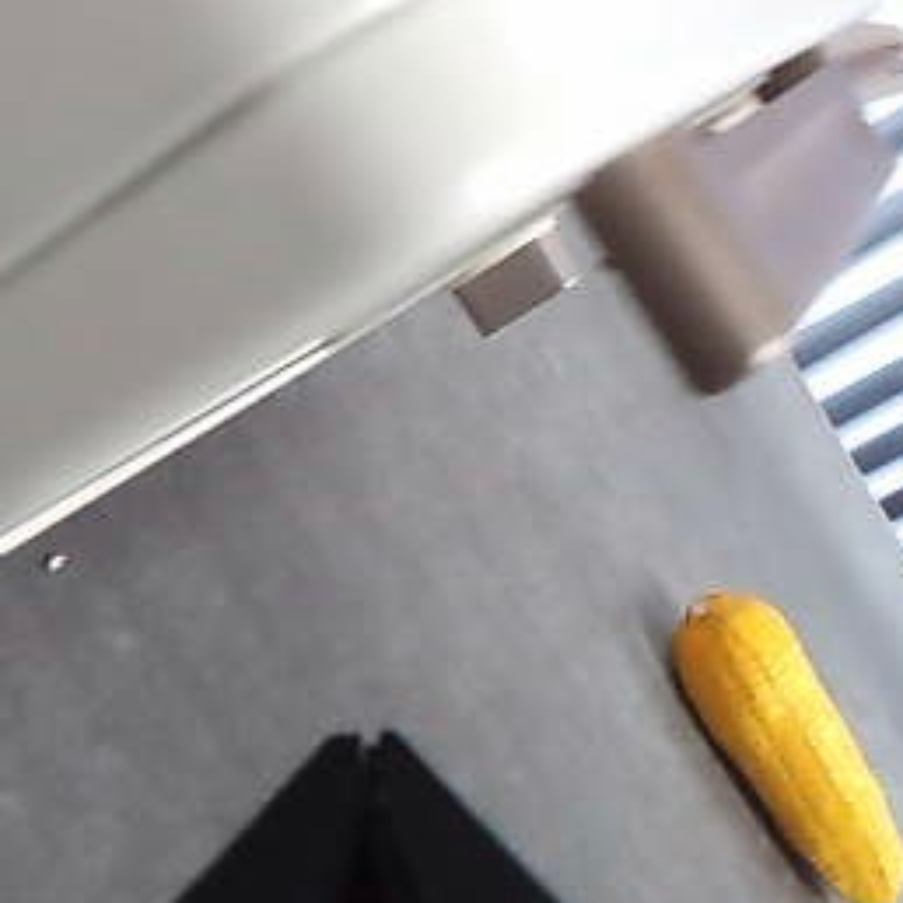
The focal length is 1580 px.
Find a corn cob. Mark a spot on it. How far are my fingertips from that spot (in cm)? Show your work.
Where the fingertips would meet: at (375, 849), depth ~ 12.3 cm
Corn cob: at (789, 747), depth ~ 57.8 cm
Forward = object depth - fingertip depth = 57.8 - 12.3 = 45.5 cm
Right of the fingertips ~ 15.4 cm
Down from the fingertips ~ 7.2 cm
Total distance = sqrt(forward**2 + right**2 + down**2) = sqrt(45.5**2 + 15.4**2 + 7.2**2) = 48.6 cm
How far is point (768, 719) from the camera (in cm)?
57.6
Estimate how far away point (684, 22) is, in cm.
12.0
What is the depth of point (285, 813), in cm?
11.4
